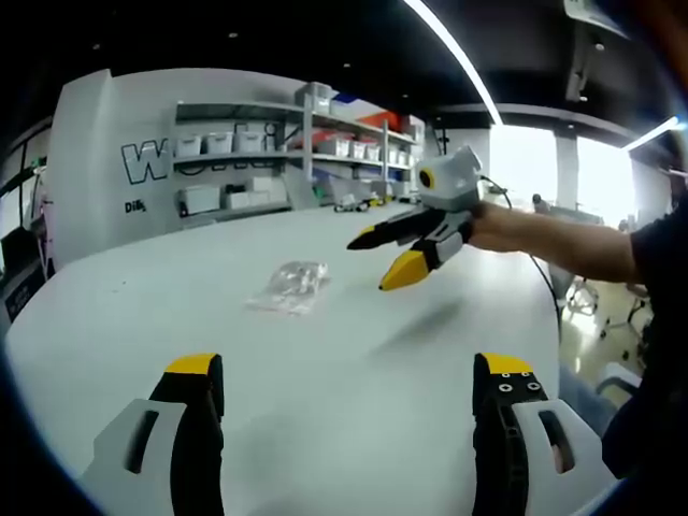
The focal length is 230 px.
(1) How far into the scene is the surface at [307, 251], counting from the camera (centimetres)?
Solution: I'd say 54.0 cm.
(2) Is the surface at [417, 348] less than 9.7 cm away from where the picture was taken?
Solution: no
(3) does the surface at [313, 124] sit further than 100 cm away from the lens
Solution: yes
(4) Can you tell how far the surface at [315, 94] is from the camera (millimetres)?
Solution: It's roughly 2294 mm from the lens.
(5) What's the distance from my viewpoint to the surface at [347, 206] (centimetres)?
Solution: The depth is 116.5 cm.
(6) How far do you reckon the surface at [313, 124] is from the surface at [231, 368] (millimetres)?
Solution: Straight line: 3236 mm.
